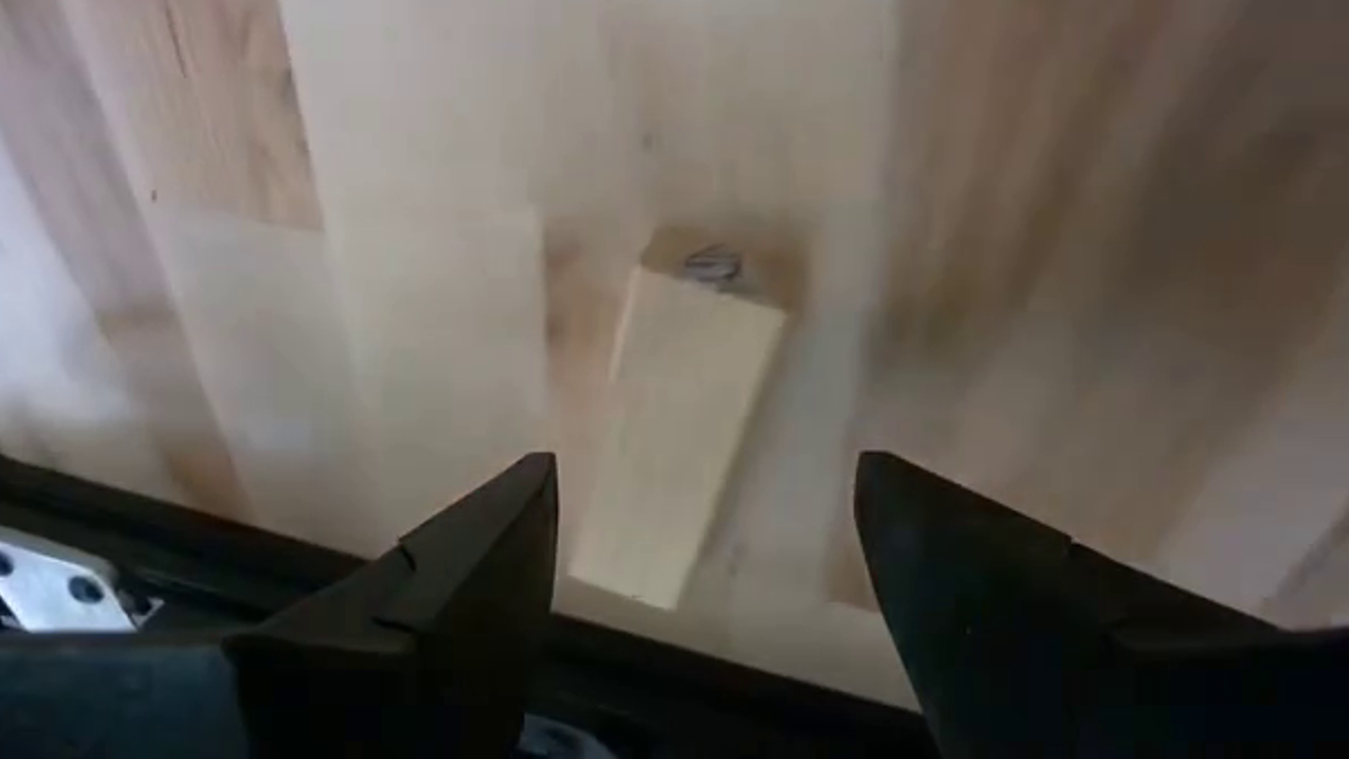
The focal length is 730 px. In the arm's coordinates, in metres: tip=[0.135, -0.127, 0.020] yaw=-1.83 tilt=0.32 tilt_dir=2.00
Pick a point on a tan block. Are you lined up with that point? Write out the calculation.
Tan block: pixel (677, 437)
Spot straight below the gripper: (722, 427)
Error right in the picture ≈ -0.007 m
Error up in the picture ≈ -0.003 m
Picture right, in the arm's axes = (cos(yaw), sin(yaw)) = (cos(-1.83), sin(-1.83)) = (-0.256, -0.967)
Picture up, in the arm's axes = (-sin(yaw), cos(yaw)) = (0.967, -0.256)
Move = error right * picture right + error up * picture up = -0.007 * (-0.256, -0.967) + (-0.003) * (0.967, -0.256) = (-0.001, 0.008) m
Goal = tip + move = (0.135, -0.127) + (-0.001, 0.008) = (0.134, -0.119) m
Distance to move = sqrt((-0.001)^2 + 0.008^2) = 0.008 m
Lined up (within 0.02 m)? 0.008 < 0.02, so yes
